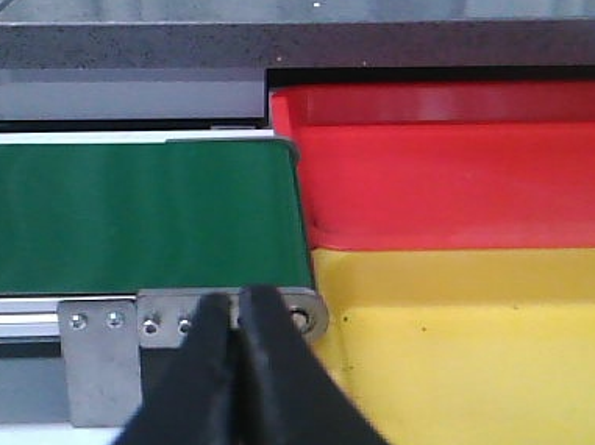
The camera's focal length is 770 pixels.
Euclidean distance to the yellow tray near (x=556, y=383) from fingertips (inches):
12
